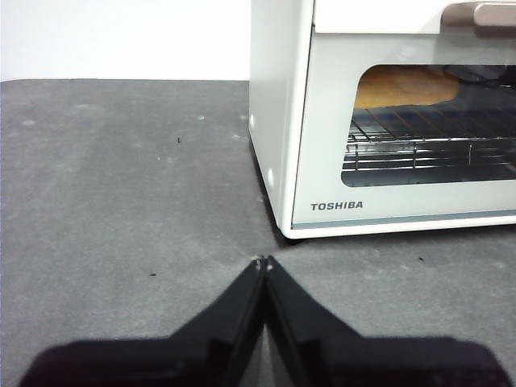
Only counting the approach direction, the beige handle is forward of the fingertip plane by 9.8 cm.
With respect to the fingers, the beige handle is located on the right.
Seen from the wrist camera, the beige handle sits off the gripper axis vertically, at 8.9 cm up.
